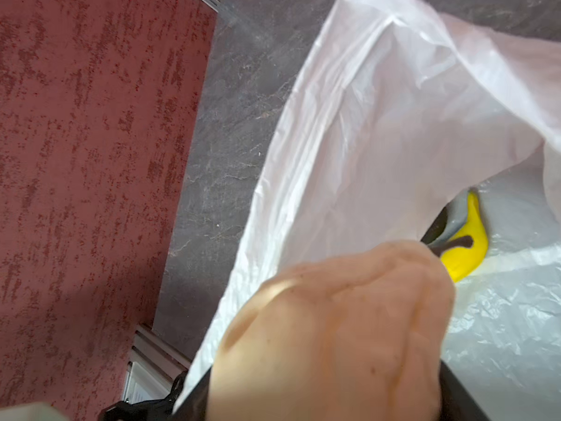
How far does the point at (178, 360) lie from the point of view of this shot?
Approx. 58.4 cm
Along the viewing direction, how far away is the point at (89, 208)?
Approx. 64.5 cm
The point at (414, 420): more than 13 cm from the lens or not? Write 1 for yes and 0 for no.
0
